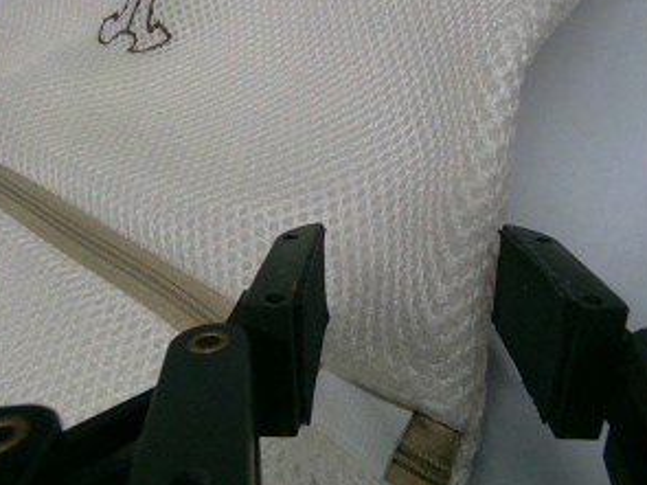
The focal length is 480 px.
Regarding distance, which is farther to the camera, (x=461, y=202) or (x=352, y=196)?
(x=352, y=196)

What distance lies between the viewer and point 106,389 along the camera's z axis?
0.402 feet

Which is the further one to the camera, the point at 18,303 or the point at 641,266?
the point at 18,303

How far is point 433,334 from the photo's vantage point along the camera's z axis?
0.308ft

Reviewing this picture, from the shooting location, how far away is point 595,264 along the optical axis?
0.117m

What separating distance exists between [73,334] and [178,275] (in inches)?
1.38

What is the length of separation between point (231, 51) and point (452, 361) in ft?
0.523

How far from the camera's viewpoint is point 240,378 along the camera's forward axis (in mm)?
62

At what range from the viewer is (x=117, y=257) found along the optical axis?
0.154 meters

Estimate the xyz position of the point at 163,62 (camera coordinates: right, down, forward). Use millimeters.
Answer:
(-67, -76, 210)

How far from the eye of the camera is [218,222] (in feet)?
0.471

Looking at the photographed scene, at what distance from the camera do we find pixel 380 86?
15.7cm

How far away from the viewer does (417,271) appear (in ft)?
0.332

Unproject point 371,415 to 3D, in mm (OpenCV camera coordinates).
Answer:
(10, 35, 95)

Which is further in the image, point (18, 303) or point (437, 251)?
point (18, 303)

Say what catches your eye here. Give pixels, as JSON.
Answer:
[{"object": "mesh bag", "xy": [323, 123]}]

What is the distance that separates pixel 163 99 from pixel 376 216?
0.117 m
